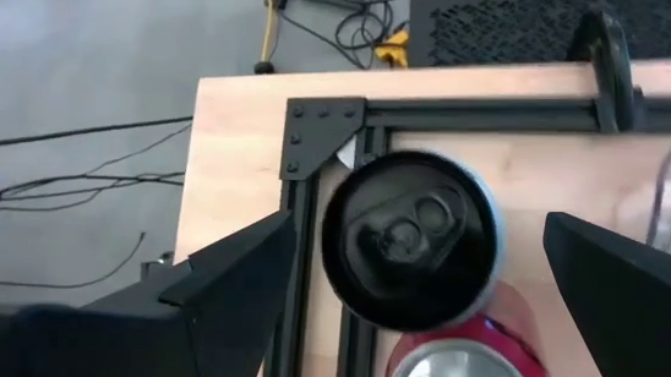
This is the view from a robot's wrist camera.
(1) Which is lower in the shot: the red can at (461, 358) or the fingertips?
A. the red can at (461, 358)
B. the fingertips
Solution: A
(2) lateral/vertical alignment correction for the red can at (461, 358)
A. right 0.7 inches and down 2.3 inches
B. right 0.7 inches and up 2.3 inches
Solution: A
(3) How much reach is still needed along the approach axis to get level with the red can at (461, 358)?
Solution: 0.5 inches
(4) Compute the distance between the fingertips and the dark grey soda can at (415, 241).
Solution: 0.4 inches
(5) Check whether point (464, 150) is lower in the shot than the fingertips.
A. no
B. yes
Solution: A
